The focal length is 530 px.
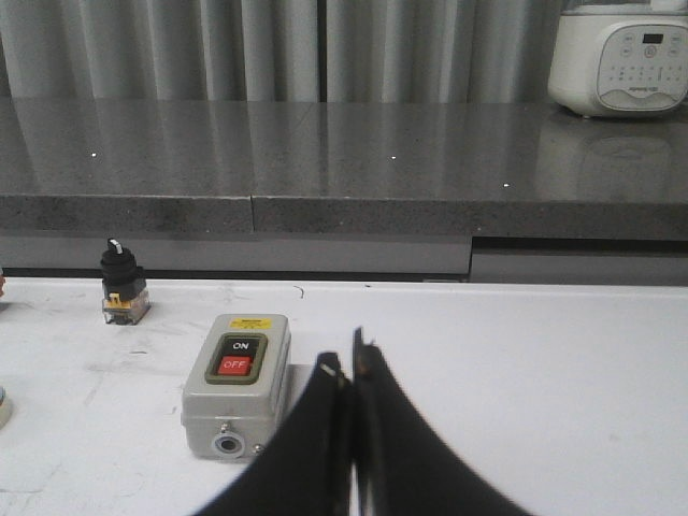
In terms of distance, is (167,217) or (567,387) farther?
(167,217)

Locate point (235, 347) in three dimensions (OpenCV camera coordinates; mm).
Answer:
(-71, 69, 358)

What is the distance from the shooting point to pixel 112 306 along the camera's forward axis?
0.476 m

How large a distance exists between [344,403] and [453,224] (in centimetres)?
45.0

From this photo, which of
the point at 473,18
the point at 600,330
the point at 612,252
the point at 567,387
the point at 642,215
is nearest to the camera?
the point at 567,387

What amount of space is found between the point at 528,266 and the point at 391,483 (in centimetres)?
52.3

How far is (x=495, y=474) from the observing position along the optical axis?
1.075ft

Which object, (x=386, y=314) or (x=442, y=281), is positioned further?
(x=442, y=281)

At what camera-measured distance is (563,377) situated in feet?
1.355

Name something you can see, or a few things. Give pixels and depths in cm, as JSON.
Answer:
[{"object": "grey switch box", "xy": [238, 381], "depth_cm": 32.6}, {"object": "white appliance", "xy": [622, 59], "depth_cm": 78.3}]

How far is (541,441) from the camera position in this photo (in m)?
0.353

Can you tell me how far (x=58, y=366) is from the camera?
0.429m

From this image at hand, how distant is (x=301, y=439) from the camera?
7.8cm

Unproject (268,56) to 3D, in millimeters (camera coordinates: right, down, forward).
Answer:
(-148, -386, 1085)

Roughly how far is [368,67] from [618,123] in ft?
1.598

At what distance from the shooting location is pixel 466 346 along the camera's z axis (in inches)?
17.79

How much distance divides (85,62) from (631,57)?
3.335ft

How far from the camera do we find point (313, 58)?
1070mm
